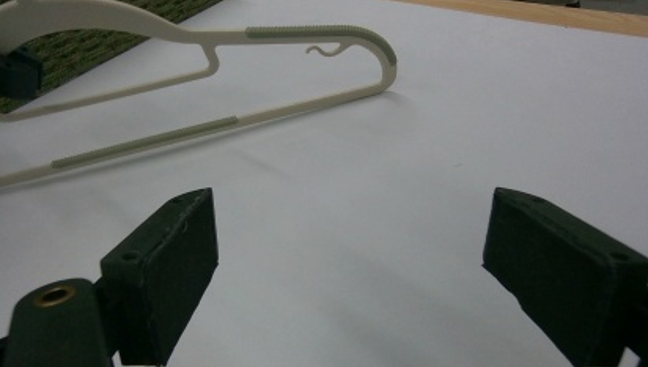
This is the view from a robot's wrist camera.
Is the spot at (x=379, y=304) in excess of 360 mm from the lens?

No.

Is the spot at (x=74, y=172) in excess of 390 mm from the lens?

No.

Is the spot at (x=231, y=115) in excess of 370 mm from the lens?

No.

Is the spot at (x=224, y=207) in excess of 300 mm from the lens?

No.

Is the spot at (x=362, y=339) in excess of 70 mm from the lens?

Yes.

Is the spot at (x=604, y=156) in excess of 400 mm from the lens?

No.

